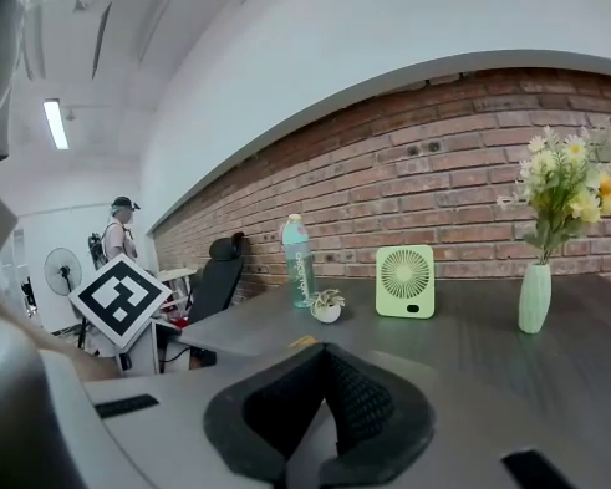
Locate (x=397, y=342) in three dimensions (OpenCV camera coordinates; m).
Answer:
(0.166, 0.182, 0.293)

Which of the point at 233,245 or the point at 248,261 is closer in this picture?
the point at 233,245

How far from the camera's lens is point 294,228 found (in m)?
0.529

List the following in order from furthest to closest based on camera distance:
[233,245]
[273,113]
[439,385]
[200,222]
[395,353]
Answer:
[200,222], [233,245], [273,113], [395,353], [439,385]

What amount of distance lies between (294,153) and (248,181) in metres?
0.373

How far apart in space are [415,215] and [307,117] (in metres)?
0.557

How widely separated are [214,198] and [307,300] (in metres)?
1.194

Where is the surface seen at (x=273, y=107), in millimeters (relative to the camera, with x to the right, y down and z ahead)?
(-152, -587, 719)

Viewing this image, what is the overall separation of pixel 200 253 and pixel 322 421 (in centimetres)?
182.7

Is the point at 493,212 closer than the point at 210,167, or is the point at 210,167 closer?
the point at 493,212

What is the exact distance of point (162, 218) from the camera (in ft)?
7.156

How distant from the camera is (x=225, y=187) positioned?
1.245m

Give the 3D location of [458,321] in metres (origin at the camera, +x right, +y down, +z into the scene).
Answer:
(0.311, 0.158, 0.292)

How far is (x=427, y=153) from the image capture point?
1.662ft

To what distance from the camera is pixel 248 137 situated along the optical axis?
0.837m

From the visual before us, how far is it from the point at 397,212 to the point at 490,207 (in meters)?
0.307

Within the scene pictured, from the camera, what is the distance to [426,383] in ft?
0.612

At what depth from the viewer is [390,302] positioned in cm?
39.4

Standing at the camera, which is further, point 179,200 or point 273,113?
point 179,200

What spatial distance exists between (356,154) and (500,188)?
0.509m

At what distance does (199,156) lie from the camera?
46.78 inches

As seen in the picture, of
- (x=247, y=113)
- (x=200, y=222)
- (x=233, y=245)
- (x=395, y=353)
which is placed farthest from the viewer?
(x=200, y=222)

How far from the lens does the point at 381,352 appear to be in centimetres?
28.0
